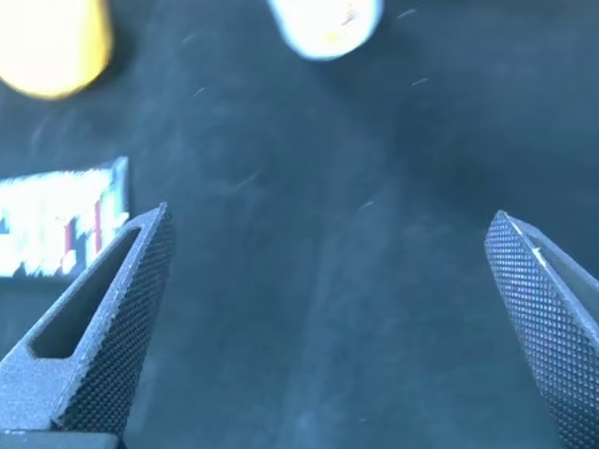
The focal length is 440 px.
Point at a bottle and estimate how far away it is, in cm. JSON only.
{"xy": [325, 26], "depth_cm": 22.4}
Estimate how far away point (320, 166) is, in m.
0.239
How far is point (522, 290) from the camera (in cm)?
10.9
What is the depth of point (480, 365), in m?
0.218
